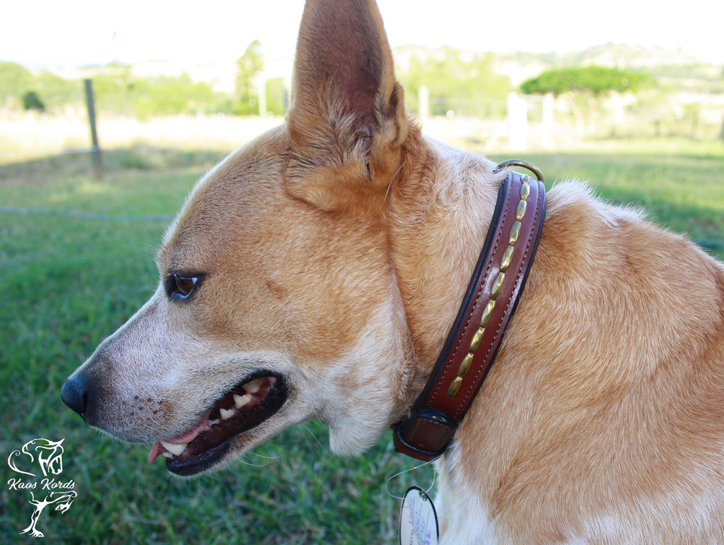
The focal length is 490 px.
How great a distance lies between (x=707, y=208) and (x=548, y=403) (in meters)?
5.47

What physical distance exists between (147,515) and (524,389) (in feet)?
6.76

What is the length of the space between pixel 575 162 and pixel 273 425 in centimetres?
1168

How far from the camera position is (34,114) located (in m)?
22.1

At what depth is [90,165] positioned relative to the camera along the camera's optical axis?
44.4 feet

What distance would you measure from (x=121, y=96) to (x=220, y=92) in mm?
5653

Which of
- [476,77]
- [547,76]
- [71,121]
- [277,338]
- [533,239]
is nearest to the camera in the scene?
[533,239]

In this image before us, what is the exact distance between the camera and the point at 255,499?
2.61 metres

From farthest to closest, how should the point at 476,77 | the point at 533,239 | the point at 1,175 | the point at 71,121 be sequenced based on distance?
the point at 476,77, the point at 71,121, the point at 1,175, the point at 533,239

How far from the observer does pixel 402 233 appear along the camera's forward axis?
1.63 metres

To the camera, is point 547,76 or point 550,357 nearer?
point 550,357

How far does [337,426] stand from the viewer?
6.26 feet

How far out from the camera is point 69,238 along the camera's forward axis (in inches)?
264

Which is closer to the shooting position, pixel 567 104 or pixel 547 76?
pixel 567 104

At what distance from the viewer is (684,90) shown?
106 feet

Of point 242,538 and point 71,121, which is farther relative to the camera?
point 71,121

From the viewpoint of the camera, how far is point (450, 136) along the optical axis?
74.4ft

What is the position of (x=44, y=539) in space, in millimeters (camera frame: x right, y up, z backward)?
(-1514, -1273, -2348)

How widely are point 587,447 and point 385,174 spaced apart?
1.03 metres

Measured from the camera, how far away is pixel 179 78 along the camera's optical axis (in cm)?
3070

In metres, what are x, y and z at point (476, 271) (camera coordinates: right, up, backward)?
(0.34, 0.00, -1.46)

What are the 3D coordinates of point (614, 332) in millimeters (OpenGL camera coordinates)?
(760, -181, -1486)

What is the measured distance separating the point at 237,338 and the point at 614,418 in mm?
1244
